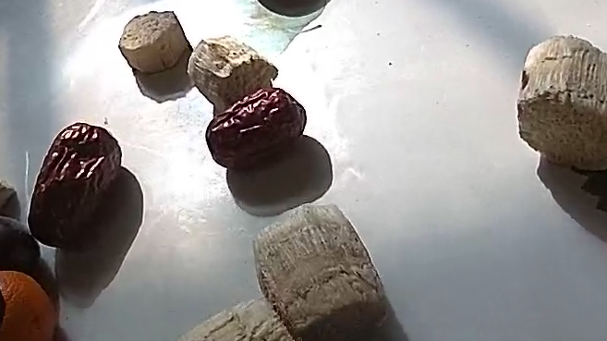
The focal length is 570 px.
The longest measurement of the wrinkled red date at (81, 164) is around 4.3cm.
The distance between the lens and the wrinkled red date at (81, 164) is 18.2cm.
